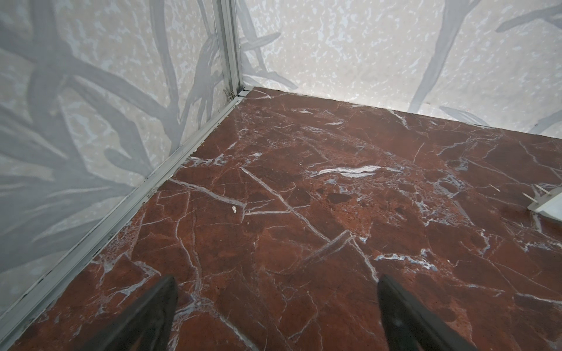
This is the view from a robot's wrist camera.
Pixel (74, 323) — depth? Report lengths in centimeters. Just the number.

14.8

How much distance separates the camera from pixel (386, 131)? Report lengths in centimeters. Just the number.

32.9

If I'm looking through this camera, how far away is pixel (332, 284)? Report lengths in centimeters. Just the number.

17.0

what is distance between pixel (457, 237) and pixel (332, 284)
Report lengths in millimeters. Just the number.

145

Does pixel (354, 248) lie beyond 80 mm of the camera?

yes

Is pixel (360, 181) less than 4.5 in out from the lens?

no

